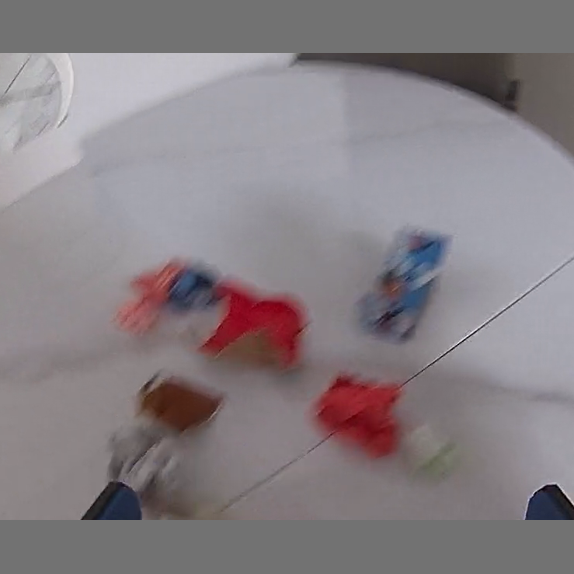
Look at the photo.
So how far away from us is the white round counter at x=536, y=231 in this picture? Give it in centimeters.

47.2 cm

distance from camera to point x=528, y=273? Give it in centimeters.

42.7 cm

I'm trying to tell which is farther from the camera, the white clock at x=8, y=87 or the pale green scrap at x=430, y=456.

the white clock

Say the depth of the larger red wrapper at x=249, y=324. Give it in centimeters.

39.6 cm

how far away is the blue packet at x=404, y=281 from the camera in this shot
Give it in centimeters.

39.6 cm

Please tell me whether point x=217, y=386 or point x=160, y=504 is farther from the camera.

point x=217, y=386

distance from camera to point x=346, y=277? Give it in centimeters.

45.8 cm

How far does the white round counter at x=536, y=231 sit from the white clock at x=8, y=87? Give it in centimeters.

83.0 cm

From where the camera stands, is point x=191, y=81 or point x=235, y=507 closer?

point x=235, y=507

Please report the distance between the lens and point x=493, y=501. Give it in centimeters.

27.9 cm

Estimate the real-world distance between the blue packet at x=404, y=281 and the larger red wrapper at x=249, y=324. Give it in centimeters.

13.5 cm

